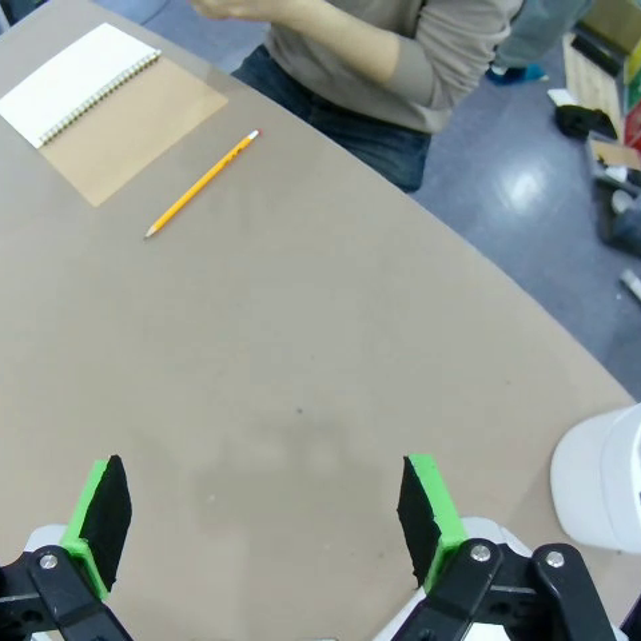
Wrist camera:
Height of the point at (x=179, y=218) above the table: 0.000 meters
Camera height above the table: 0.447 meters
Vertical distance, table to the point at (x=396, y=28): 0.033 meters
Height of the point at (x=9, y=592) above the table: 0.354 meters
